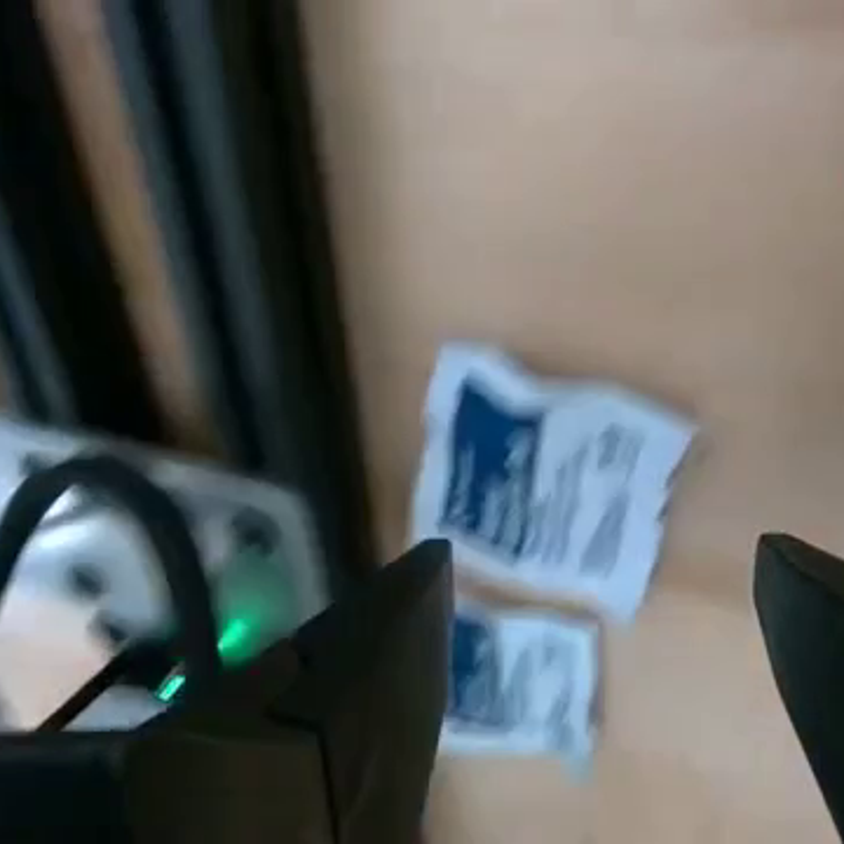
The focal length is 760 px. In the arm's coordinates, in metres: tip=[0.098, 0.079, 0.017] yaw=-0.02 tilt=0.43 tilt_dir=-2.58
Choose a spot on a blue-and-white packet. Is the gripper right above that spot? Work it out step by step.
Blue-and-white packet: pixel (552, 453)
Where the gripper would land: (641, 469)
Gap right in the picture ~ -0.015 m
Gap up in the picture ~ 0.000 m
Picture right, in the arm's axes = (cos(yaw), sin(yaw)) = (cos(-0.02), sin(-0.02)) = (1.000, -0.020)
Picture up, in the arm's axes = (-sin(yaw), cos(yaw)) = (0.020, 1.000)
Move = gap right * picture right + gap up * picture up = -0.015 * (1.000, -0.020) + 0.000 * (0.020, 1.000) = (-0.015, 0.000) m
Goal = tip + move = (0.098, 0.079) + (-0.015, 0.000) = (0.083, 0.079) m
Length of the move = sqrt((-0.015)**2 + 0.000**2) = 0.015 m
Lined up (within 0.02 m)? 0.015 < 0.02, so yes
